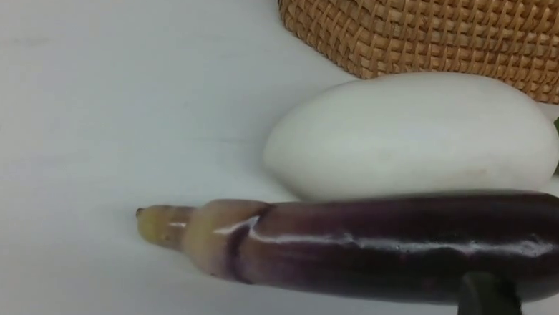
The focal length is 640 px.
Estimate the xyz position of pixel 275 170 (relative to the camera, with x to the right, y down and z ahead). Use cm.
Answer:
(-0.2, 0.5, 25.5)

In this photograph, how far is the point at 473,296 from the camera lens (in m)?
0.101

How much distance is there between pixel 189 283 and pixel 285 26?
163 millimetres

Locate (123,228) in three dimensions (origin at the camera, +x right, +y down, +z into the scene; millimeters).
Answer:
(-56, 25, 235)

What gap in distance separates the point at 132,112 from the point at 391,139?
0.111 metres

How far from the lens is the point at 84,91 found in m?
0.278

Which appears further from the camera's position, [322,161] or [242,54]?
[242,54]

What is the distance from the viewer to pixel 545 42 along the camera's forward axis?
309mm

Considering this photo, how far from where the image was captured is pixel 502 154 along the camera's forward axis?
0.807ft

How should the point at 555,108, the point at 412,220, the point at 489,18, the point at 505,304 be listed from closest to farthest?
the point at 505,304, the point at 412,220, the point at 489,18, the point at 555,108

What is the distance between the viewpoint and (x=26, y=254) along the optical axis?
0.722ft

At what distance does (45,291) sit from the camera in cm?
21.2

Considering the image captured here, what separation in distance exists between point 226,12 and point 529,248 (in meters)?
0.206

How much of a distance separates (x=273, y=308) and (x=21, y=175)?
104 millimetres

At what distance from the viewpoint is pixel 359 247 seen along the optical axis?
196 mm

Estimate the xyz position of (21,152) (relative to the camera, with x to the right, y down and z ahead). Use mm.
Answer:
(-97, -2, 249)

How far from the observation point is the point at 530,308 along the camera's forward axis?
24.3 cm

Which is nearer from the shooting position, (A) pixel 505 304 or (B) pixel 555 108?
(A) pixel 505 304

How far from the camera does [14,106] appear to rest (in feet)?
0.869

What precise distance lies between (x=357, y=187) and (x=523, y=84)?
142 millimetres

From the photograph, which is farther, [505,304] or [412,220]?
[412,220]

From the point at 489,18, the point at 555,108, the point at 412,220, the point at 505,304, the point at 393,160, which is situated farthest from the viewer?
the point at 555,108

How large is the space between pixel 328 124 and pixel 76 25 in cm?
14.0
